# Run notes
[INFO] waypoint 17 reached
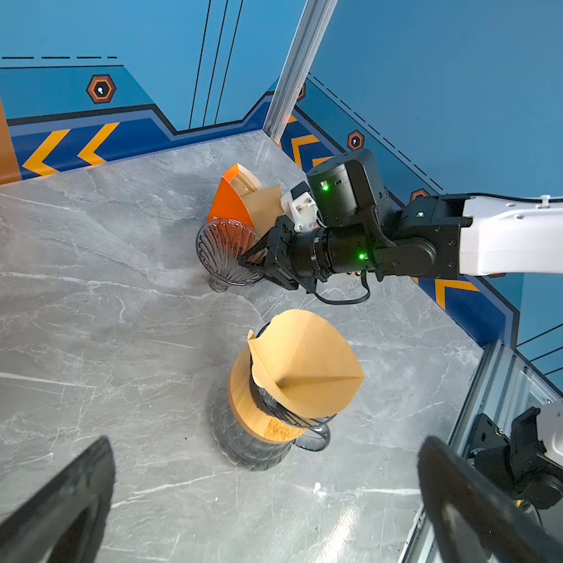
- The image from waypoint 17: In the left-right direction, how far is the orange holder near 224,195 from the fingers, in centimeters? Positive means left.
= 6.1
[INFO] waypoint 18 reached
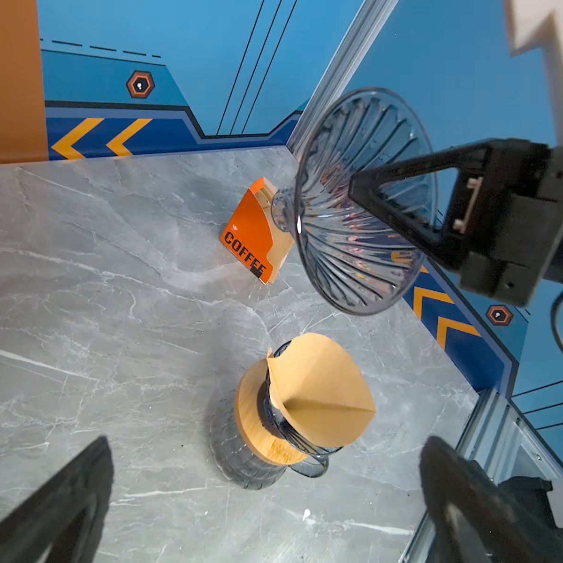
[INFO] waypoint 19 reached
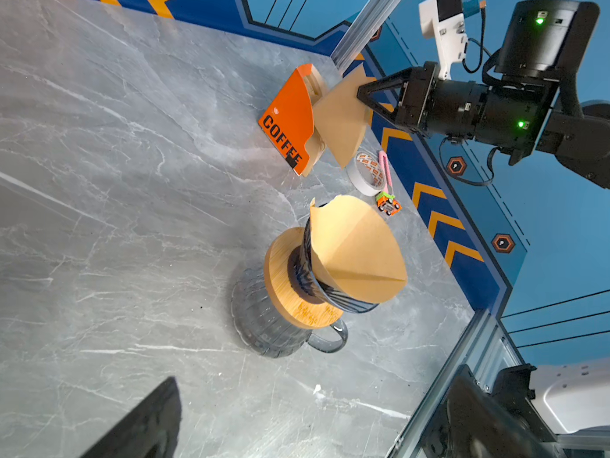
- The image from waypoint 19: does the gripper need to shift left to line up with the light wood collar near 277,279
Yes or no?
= yes
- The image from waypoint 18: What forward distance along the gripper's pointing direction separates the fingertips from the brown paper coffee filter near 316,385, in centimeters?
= 17.5
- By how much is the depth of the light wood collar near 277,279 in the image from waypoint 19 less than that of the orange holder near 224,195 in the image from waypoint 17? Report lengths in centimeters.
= 21.2
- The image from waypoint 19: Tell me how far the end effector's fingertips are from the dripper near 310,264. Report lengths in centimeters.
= 13.9
